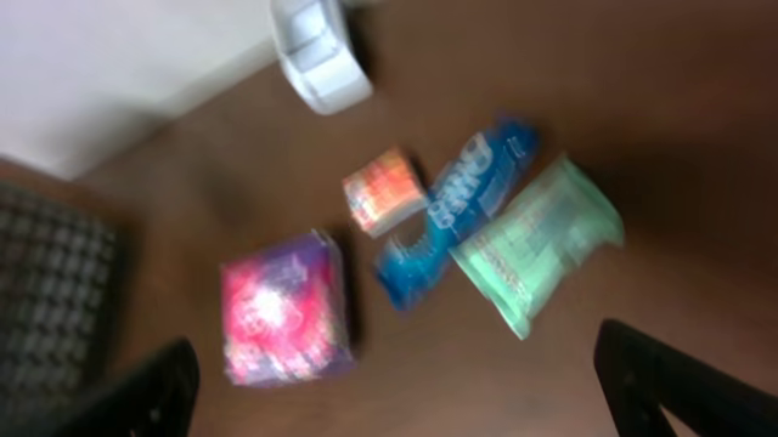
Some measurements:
Prompt: Assess: does a 0.5 meters forward motion of the gripper leave the fingertips short of the blue Oreo pack? Format: JSON
Response: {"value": false}

Prompt: Seen in this image, does the gripper lie right or left of the blue Oreo pack? Format: JSON
Response: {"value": "left"}

Prompt: Going sideways, which direction moves the gripper away from the green packet: right or left? Format: JSON
Response: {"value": "left"}

